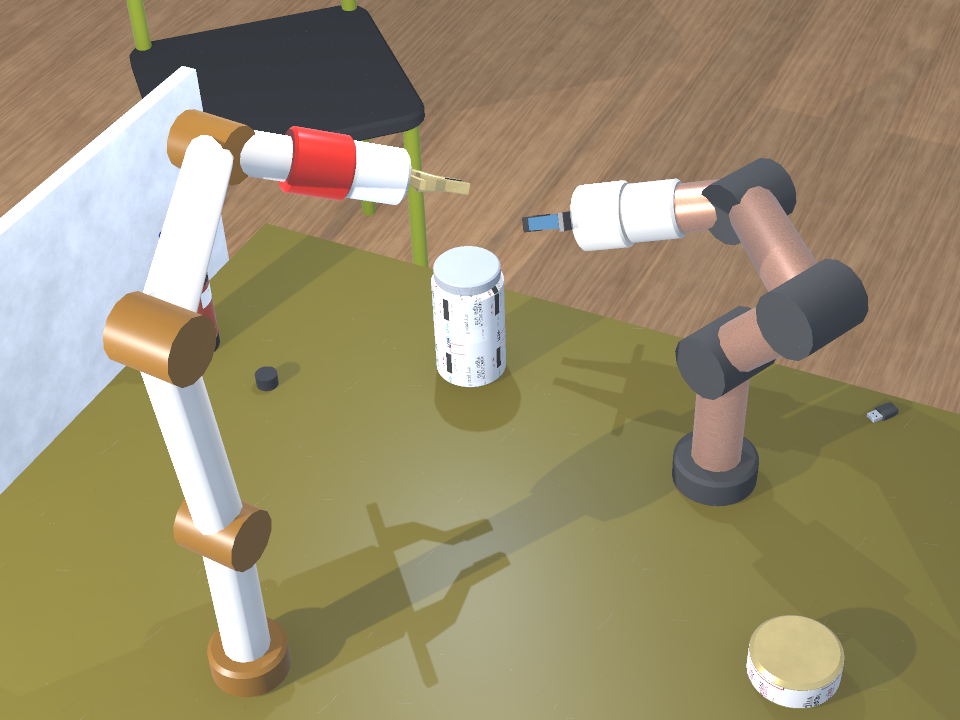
> What's the distance to the jar @ (469, 316) from the camera position? Reply in plain English.
From where the picture was taken, the jar @ (469, 316) is about 1.64 metres away.
> Of the cap @ (266, 378) and the can @ (795, 661), which lies nearer to the camera? Reply in plain English.
Measured from the camera, the closer of the cap @ (266, 378) and the can @ (795, 661) is the can.
> Could you check which is nearer to the camera, point (753, 656) or point (267, 387)? Reply in plain English.
For point (753, 656) versus point (267, 387), closer to the camera is point (753, 656).
> Check which of point (686, 392) and point (799, 362) is farther from the camera. Reply in plain English.
Looking at point (686, 392) and point (799, 362), the one further back is point (799, 362).
